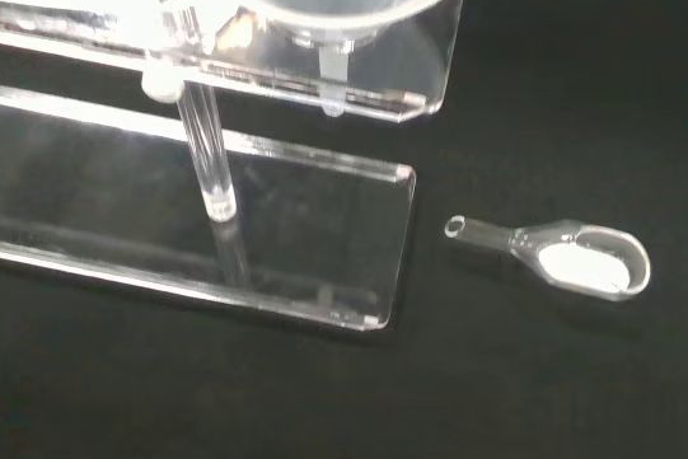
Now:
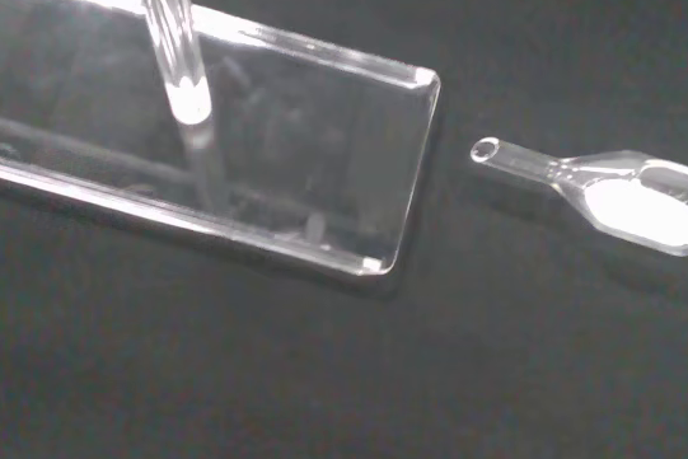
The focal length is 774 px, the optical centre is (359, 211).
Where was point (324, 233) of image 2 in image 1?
[333, 299]
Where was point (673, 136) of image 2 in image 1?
[604, 206]
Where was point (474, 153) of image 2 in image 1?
[447, 229]
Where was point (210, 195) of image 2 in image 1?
[239, 275]
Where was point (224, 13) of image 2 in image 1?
[242, 133]
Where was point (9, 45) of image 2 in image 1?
[75, 169]
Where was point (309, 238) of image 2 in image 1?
[321, 303]
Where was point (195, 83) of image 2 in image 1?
[224, 189]
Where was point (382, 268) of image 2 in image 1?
[379, 324]
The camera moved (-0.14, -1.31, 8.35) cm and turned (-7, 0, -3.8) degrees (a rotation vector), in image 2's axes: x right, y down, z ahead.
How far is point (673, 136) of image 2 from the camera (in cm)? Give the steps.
Same point in image 1: (604, 206)
Lens distortion: small
Corrected for the turn = (604, 206) rotated by (7, 0, 3.8) degrees = (609, 127)
Parallax in x = 609 - 673 = -64 px
Pixels from centre = 609 - 359 = 250 px
Depth = (focal length * move right - pixels from centre * move ahead) / parallax = (774 * (-0.14) - 250 * 8.35) / (-64) = (-108.36 - 2087.5) / (-64) = -2195.86 / (-64) = 34.3 cm
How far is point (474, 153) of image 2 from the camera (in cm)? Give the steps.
Same point in image 1: (447, 229)
Lens distortion: small
Corrected for the turn = (447, 229) rotated by (7, 0, 3.8) degrees = (449, 140)
Parallax in x = 449 - 474 = -25 px
Pixels from centre = 449 - 359 = 90 px
Depth = (focal length * move right - pixels from centre * move ahead) / parallax = (774 * (-0.14) - 90 * 8.35) / (-25) = (-108.36 - 751.5) / (-25) = -859.86 / (-25) = 34.4 cm
